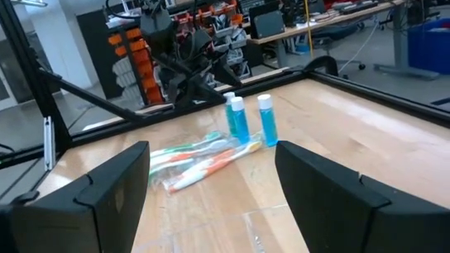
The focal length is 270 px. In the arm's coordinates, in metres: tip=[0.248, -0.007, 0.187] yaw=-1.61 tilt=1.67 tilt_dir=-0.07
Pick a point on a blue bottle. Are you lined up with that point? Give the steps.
Blue bottle: pixel (230, 95)
Where the gripper would land if lowered straight down: below the picture
Offset right in the picture ~ 0.051 m
Offset up in the picture ~ 0.392 m
Picture right, in the arm's axes = (cos(yaw), sin(yaw)) = (cos(-1.61), sin(-1.61)) = (-0.039, -0.999)
Picture up, in the arm's axes = (-sin(yaw), cos(yaw)) = (0.999, -0.039)
Move = offset right * picture right + offset up * picture up = 0.051 * (-0.039, -0.999) + 0.392 * (0.999, -0.039) = (0.390, -0.066) m
Target = tip + move = (0.248, -0.007) + (0.390, -0.066) = (0.638, -0.073) m
Length of the move = sqrt(0.390**2 + (-0.066)**2) = 0.396 m
Lined up (within 0.02 m)? 0.396 >= 0.02, so no
